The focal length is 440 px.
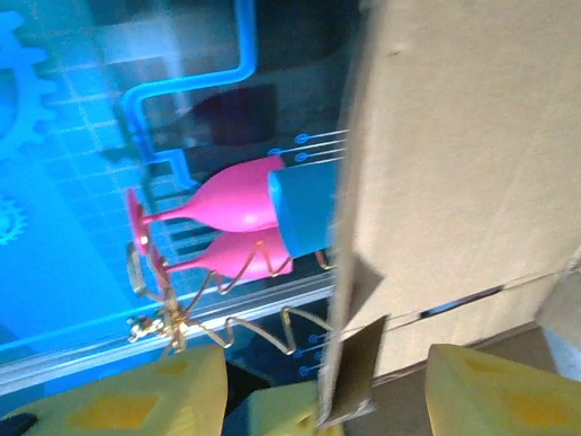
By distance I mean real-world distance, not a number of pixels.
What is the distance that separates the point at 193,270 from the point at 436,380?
734 millimetres

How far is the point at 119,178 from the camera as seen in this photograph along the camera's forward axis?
0.57 metres

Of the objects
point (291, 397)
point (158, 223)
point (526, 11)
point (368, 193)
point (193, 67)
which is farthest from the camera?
point (158, 223)

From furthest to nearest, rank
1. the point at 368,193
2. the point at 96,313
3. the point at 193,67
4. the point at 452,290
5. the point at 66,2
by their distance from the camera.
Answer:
1. the point at 96,313
2. the point at 193,67
3. the point at 66,2
4. the point at 452,290
5. the point at 368,193

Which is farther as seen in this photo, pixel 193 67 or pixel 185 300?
pixel 185 300

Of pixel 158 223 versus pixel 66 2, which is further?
pixel 158 223

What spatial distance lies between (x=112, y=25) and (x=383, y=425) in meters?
0.41

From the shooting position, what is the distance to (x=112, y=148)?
1.750 ft

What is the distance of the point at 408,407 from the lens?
10.89 inches

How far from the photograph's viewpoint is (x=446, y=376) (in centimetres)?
7.9

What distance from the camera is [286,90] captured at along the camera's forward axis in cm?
53.3

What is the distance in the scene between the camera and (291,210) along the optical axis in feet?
1.23

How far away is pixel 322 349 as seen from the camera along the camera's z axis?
0.90 meters

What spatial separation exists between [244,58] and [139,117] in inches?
5.47

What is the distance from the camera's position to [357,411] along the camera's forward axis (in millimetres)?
191

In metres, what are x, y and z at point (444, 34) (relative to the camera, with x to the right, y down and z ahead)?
(0.042, -0.050, 0.116)

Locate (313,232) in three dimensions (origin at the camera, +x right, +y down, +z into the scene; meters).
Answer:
(0.021, 0.013, 0.386)

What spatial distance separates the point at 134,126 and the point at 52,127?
0.08 m

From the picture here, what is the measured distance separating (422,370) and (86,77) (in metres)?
0.42

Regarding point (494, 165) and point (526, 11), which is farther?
point (494, 165)

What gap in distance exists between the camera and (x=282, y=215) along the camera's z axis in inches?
16.27

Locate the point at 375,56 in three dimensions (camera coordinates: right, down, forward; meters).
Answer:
(0.023, -0.043, 0.115)

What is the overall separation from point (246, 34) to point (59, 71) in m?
0.19
